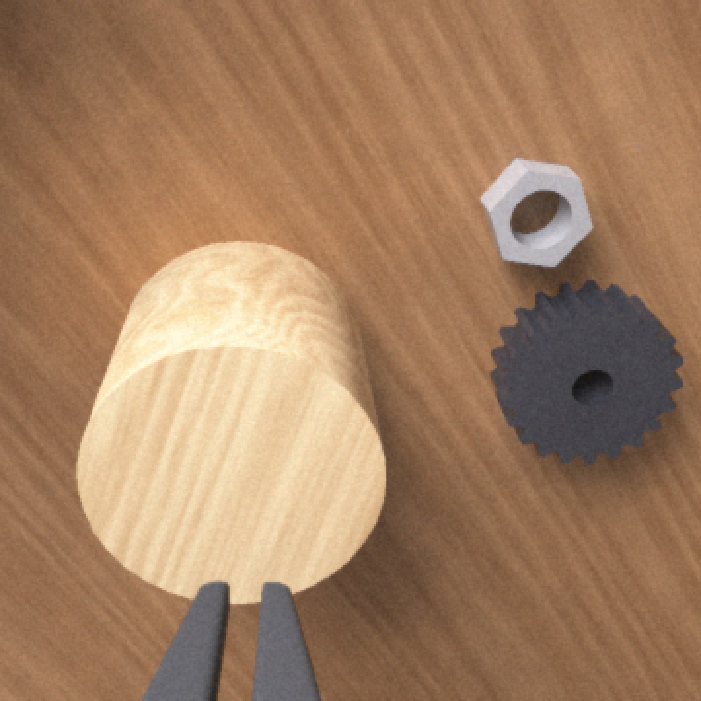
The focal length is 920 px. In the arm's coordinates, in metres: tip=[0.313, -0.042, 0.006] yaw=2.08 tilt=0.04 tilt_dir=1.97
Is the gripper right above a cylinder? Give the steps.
Cylinder: pixel (234, 427)
Where the gripper would land: (254, 419)
Gap right in the image: about -0.004 m
Gap up in the image: about -0.003 m
Image right, in the arm's axes = (cos(yaw), sin(yaw)) = (cos(2.08), sin(2.08)) = (-0.487, 0.873)
Image up, in the arm's axes = (-sin(yaw), cos(yaw)) = (-0.873, -0.487)
Move = gap right * image right + gap up * image up = -0.004 * (-0.487, 0.873) + (-0.003) * (-0.873, -0.487) = (0.005, -0.002) m
Target = tip + move = (0.313, -0.042) + (0.005, -0.002) = (0.318, -0.044) m
Distance to move = sqrt(0.005^2 + (-0.002)^2) = 0.005 m
Lined up (within 0.02 m)? 0.005 < 0.02, so yes
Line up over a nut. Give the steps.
Nut: pixel (555, 230)
Where the gripper would land: (254, 419)
Gap right in the image: about 0.063 m
Gap up in the image: about 0.017 m
Image right, in the arm's axes = (cos(yaw), sin(yaw)) = (cos(2.08), sin(2.08)) = (-0.487, 0.873)
Image up, in the arm's axes = (-sin(yaw), cos(yaw)) = (-0.873, -0.487)
Move = gap right * image right + gap up * image up = 0.063 * (-0.487, 0.873) + 0.017 * (-0.873, -0.487) = (-0.046, 0.047) m
Target = tip + move = (0.313, -0.042) + (-0.046, 0.047) = (0.267, 0.005) m
Distance to move = sqrt((-0.046)^2 + 0.047^2) = 0.066 m
Lined up to begin with (within 0.02 m)? 0.066 >= 0.02, so no
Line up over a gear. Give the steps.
Gear: pixel (575, 347)
Where the gripper would land: (254, 419)
Gap right in the image: about 0.067 m
Gap up in the image: about -0.007 m, after correcting for the viewing angle (in raw pixels, the point is above the landing spot)
Image right, in the arm's axes = (cos(yaw), sin(yaw)) = (cos(2.08), sin(2.08)) = (-0.487, 0.873)
Image up, in the arm's axes = (-sin(yaw), cos(yaw)) = (-0.873, -0.487)
Move = gap right * image right + gap up * image up = 0.067 * (-0.487, 0.873) + (-0.007) * (-0.873, -0.487) = (-0.027, 0.062) m
Target = tip + move = (0.313, -0.042) + (-0.027, 0.062) = (0.286, 0.020) m
Distance to move = sqrt((-0.027)^2 + 0.062^2) = 0.068 m
Lined up to begin with (within 0.02 m)? 0.068 >= 0.02, so no
